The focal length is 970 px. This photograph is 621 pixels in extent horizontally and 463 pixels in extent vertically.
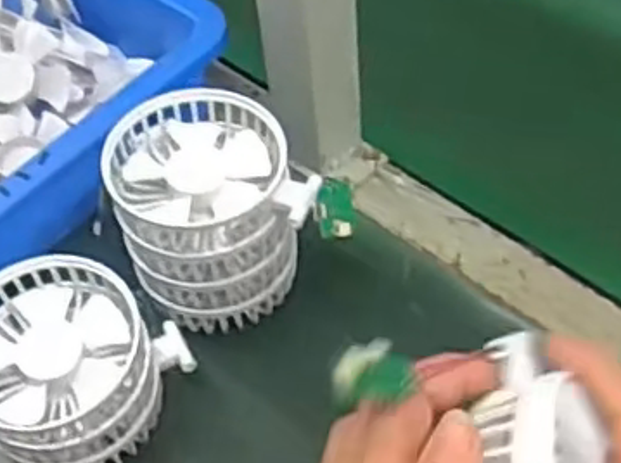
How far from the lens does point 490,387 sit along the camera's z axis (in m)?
0.36

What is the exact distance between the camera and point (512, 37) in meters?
0.73

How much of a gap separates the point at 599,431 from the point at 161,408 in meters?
0.24

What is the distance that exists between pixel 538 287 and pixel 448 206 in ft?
0.23

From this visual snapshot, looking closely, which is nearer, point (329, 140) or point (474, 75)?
point (329, 140)

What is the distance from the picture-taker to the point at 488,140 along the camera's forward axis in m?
0.75

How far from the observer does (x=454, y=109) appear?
2.460ft

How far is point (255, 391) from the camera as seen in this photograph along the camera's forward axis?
0.51m

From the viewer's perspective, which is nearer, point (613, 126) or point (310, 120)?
point (310, 120)

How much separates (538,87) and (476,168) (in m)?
0.08

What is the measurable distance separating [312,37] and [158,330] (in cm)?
17.2

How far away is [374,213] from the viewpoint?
55.9 cm

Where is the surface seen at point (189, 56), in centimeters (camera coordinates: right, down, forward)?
(-6.9, -9.9, 54.6)

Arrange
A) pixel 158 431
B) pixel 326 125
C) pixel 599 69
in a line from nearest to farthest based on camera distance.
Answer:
pixel 158 431
pixel 326 125
pixel 599 69

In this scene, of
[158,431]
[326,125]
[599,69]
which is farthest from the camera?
[599,69]

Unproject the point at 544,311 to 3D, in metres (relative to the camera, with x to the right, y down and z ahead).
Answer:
(0.124, 0.043, 0.515)

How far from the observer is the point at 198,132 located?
0.50 meters

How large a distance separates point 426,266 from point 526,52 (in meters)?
0.27

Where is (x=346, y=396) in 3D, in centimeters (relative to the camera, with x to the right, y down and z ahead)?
(1.3, 5.8, 34.0)

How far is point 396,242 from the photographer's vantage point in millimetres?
540

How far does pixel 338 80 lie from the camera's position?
0.53m

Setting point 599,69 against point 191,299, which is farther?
point 599,69

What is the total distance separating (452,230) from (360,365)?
0.728 ft
